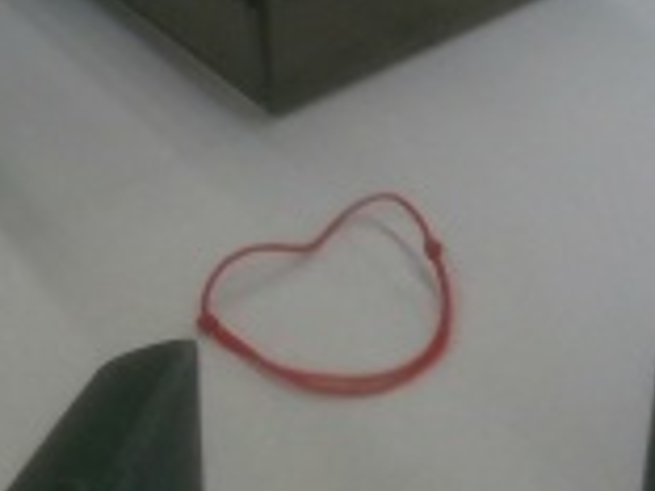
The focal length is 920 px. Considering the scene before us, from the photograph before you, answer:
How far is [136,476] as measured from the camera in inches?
2.87

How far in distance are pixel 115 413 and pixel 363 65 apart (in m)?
0.206

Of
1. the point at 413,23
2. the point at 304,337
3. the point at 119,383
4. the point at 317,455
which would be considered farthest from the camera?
the point at 413,23

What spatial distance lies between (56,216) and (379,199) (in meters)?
0.083

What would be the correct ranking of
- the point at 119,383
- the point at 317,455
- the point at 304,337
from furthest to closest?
1. the point at 304,337
2. the point at 317,455
3. the point at 119,383

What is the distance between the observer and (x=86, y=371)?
0.202 meters

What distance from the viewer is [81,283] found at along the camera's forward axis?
0.221 meters

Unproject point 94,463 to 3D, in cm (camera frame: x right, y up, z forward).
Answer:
(-1.9, -1.8, 7.3)

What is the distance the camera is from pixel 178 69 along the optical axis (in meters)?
0.285

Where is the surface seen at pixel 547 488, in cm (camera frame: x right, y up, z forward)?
(4.4, -4.9, 17.8)

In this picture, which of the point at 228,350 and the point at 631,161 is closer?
the point at 228,350

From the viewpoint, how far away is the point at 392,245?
0.229 m

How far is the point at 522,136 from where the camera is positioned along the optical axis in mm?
259

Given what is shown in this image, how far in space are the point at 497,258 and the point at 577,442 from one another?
0.181 ft

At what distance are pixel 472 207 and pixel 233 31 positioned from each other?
8.3cm

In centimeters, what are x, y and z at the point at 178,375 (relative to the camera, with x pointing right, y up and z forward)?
(-1.5, -1.3, 9.0)

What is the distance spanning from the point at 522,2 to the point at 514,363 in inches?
5.83

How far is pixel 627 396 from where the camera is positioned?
0.194 m

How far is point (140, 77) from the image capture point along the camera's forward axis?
282mm

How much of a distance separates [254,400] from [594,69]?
15.6cm

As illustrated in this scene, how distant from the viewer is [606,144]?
0.256 meters

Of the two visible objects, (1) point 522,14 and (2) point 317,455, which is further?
(1) point 522,14

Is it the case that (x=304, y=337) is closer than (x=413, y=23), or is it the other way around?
(x=304, y=337)
